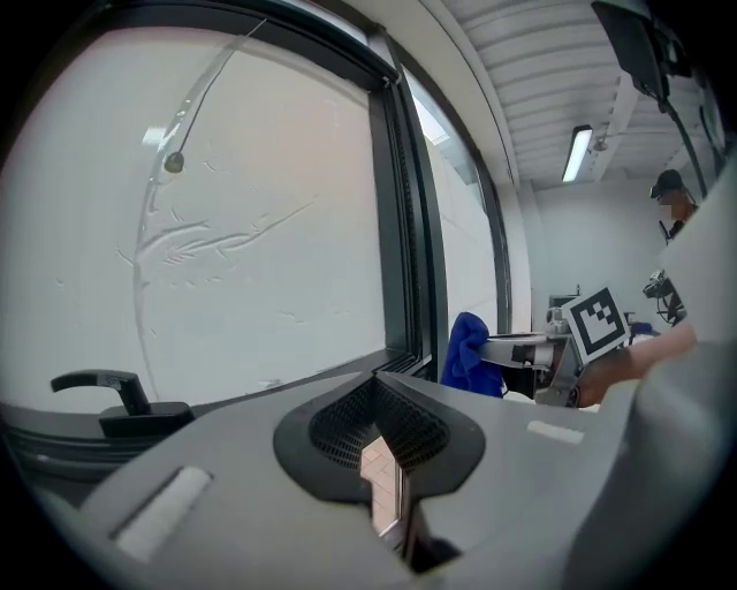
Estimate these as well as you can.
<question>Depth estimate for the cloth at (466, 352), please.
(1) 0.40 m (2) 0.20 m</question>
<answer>2</answer>
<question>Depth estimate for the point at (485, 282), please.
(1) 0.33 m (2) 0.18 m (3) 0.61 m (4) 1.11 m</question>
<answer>4</answer>
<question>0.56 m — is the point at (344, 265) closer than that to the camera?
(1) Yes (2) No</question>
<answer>1</answer>
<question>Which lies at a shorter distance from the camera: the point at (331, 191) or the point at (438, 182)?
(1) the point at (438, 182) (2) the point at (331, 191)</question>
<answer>2</answer>
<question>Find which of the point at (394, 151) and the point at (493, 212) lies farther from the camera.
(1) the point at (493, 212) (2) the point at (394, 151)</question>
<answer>1</answer>
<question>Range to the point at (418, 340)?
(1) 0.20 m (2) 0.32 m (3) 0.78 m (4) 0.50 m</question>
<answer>2</answer>
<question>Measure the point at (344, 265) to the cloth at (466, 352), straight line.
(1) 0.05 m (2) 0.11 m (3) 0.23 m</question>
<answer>3</answer>
